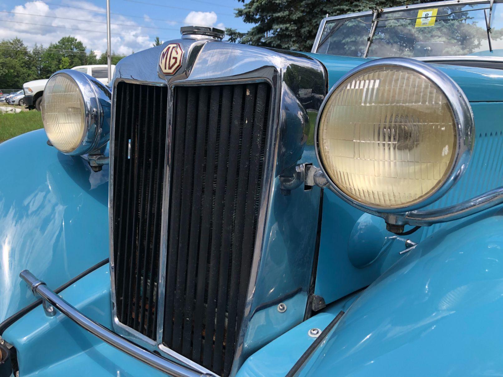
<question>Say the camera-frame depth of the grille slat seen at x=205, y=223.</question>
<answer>1069 mm</answer>
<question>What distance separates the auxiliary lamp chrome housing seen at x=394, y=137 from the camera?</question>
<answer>885 mm</answer>
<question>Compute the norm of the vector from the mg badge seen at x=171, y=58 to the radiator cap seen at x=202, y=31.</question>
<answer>69 mm</answer>
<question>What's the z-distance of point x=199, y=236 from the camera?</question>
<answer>1086 mm</answer>
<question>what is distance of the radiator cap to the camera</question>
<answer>1072 mm</answer>
